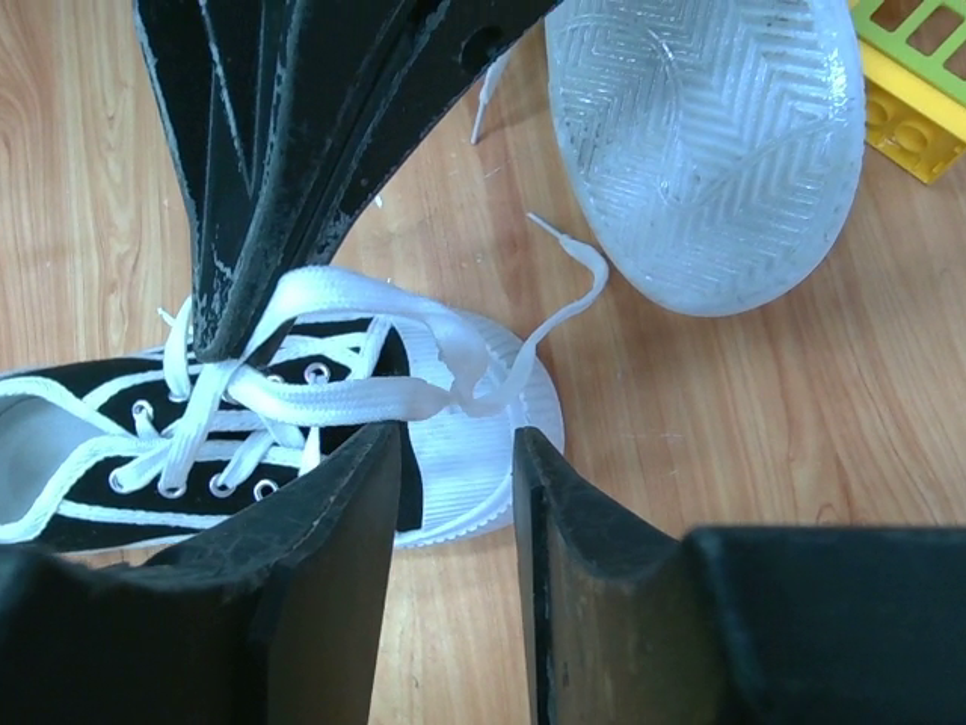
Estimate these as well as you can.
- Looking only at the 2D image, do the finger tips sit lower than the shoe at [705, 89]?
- yes
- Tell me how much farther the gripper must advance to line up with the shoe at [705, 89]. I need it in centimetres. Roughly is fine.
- 11 centimetres
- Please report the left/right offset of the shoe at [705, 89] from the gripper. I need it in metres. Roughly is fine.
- 0.08 metres to the right
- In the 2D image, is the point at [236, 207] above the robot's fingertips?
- yes
